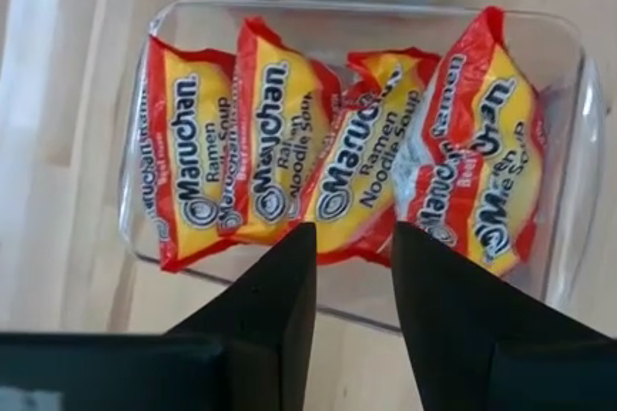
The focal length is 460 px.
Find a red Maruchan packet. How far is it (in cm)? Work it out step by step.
Pixel: (470, 159)
Endpoints: (420, 107), (543, 162)
Apparent span = √((543 − 420)² + (162 − 107)²) = 135 px
Real span ≈ 6.1 cm
Depth = focal length × real span / apparent span = 460 × 6.1 / 135 = 20.8 cm
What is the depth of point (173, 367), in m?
0.035
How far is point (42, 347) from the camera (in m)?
0.035
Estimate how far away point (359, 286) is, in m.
0.328
